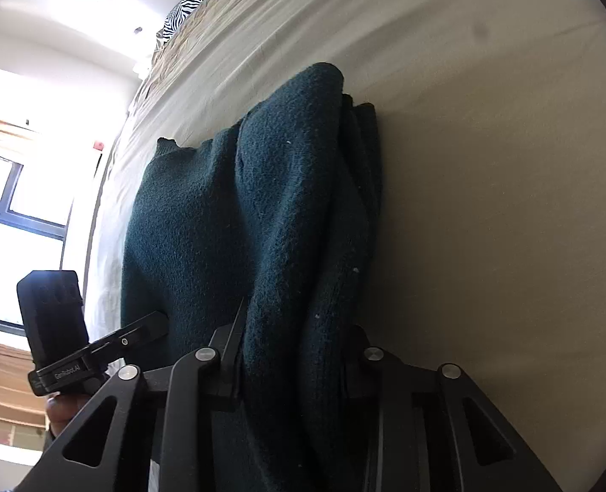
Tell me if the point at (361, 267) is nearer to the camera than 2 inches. No.
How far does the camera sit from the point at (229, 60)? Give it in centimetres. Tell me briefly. Measured from the camera, the point at (229, 60) is 29.3 centimetres away.
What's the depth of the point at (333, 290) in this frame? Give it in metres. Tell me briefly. The camera sees the point at (333, 290) at a depth of 0.083 metres.
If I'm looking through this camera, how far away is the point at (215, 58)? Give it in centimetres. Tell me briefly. Looking through the camera, the point at (215, 58) is about 33.5 centimetres away.
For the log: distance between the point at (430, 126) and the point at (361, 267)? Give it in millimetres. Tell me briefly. The point at (430, 126) and the point at (361, 267) are 90 millimetres apart.
